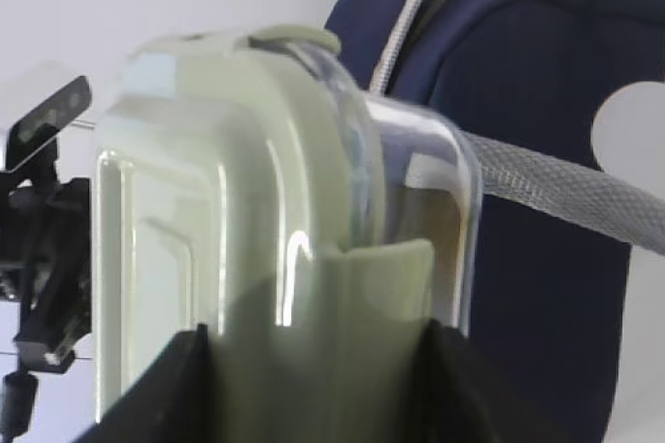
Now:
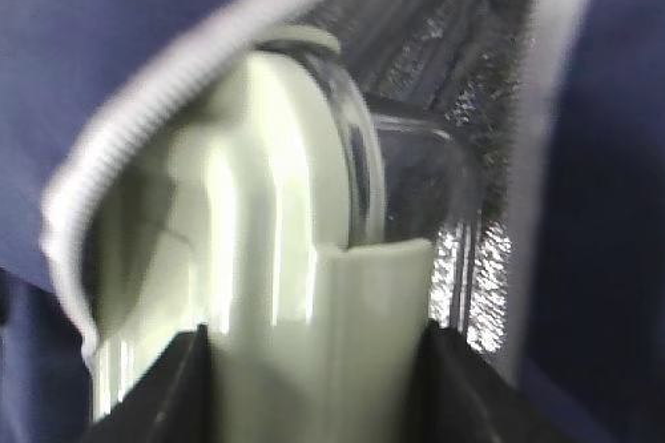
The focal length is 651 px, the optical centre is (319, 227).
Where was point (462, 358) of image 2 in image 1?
on the gripper
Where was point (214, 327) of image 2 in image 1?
moved
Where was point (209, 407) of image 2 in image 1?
on the gripper
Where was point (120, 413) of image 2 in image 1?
on the gripper
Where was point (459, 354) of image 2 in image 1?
on the gripper
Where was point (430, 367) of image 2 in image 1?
on the gripper
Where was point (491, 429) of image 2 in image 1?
on the gripper
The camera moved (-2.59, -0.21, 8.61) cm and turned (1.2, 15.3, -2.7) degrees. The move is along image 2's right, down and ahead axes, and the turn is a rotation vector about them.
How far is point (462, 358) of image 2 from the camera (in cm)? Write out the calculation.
Same point in image 1: it moves with the camera, so can't triangulate
Depth by eye: about 9.9 cm
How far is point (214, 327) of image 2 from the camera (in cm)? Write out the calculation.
Same point in image 1: it moved, so can't triangulate
Depth by eye: about 10.4 cm
